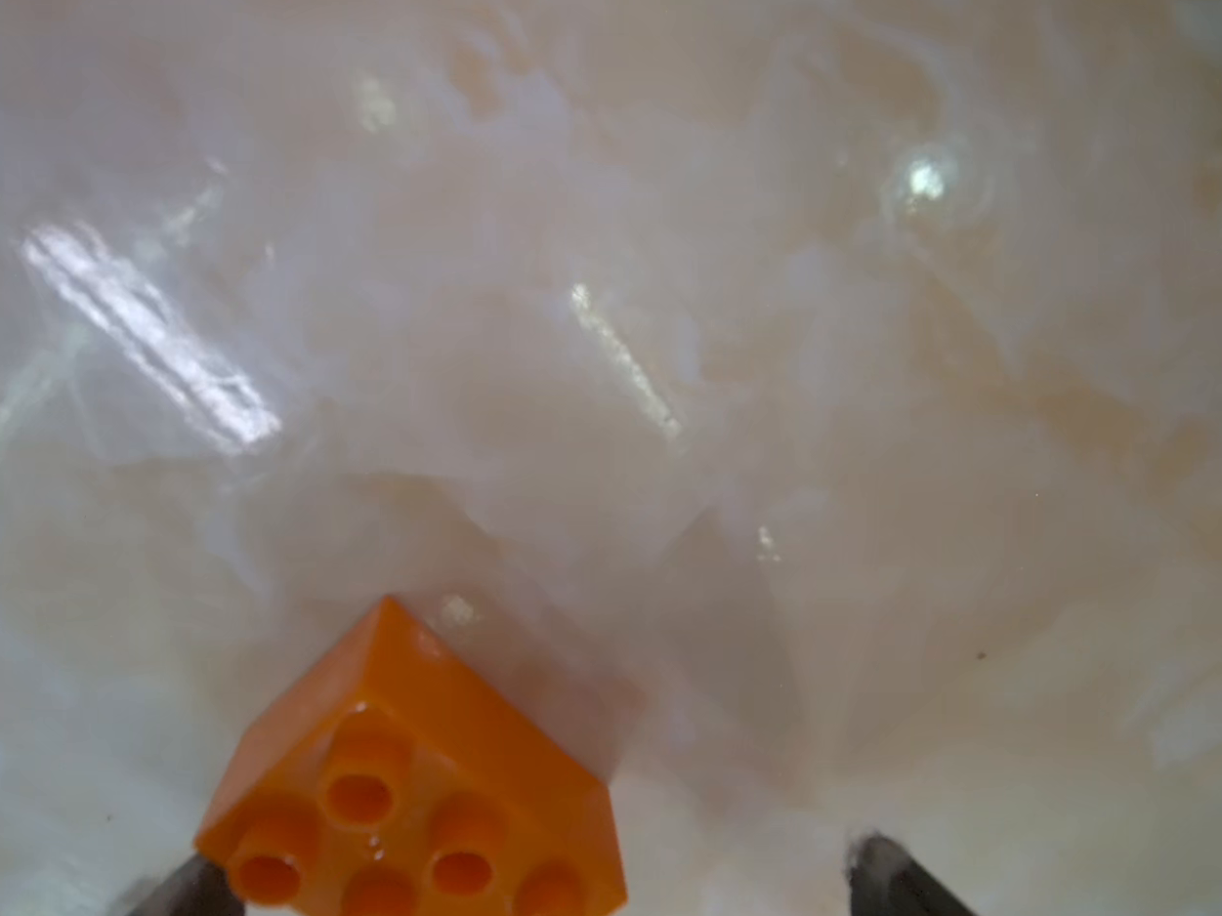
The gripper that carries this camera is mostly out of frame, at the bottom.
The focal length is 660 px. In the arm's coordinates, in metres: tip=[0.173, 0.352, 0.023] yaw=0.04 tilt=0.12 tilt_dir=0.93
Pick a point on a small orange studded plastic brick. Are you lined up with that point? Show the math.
Small orange studded plastic brick: at (421, 834)
Where the gripper would land: (539, 888)
Gap right in the picture: about -0.015 m
Gap up in the picture: about 0.018 m
Picture right, in the arm's axes = (cos(yaw), sin(yaw)) = (cos(0.04), sin(0.04)) = (0.999, 0.040)
Picture up, in the arm's axes = (-sin(yaw), cos(yaw)) = (-0.040, 0.999)
Move = gap right * picture right + gap up * picture up = -0.015 * (0.999, 0.040) + 0.018 * (-0.040, 0.999) = (-0.016, 0.017) m
New position = tip + move = (0.173, 0.352) + (-0.016, 0.017) = (0.157, 0.369) m
Length of the move = sqrt((-0.016)^2 + 0.017^2) = 0.023 m
Lined up (within 0.02 m)? 0.023 >= 0.02, so no
